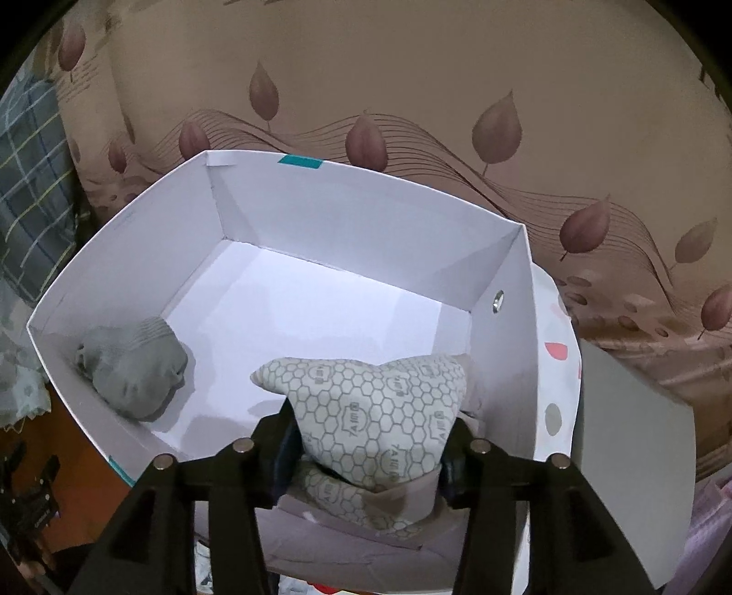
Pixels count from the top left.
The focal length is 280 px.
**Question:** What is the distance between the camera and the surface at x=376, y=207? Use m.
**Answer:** ~0.214 m

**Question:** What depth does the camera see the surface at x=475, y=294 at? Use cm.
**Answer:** ~24.8 cm

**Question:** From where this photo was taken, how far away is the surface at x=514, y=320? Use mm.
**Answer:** ~158 mm

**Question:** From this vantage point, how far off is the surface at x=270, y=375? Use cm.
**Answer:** ~10.4 cm

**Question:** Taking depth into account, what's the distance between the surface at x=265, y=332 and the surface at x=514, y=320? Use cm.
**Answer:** ~19.7 cm

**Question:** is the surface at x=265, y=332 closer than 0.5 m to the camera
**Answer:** Yes

